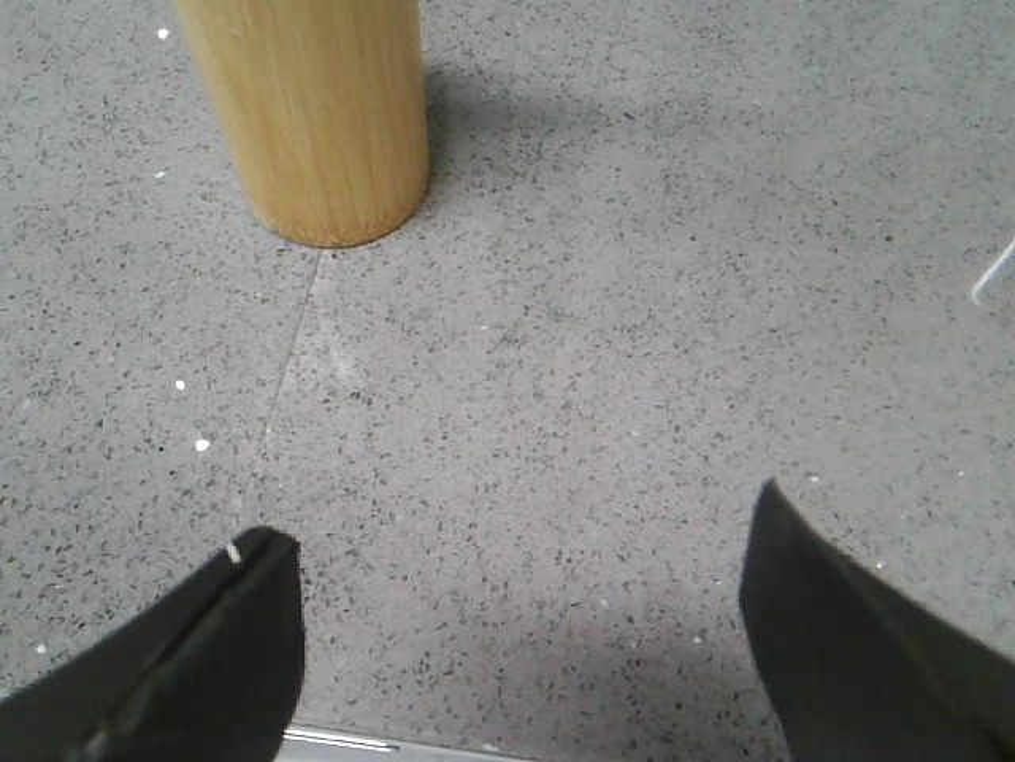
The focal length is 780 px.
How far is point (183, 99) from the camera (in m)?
0.368
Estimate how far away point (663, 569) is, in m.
0.265
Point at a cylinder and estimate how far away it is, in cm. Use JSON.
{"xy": [311, 80], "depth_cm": 25.4}
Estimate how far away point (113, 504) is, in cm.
27.3
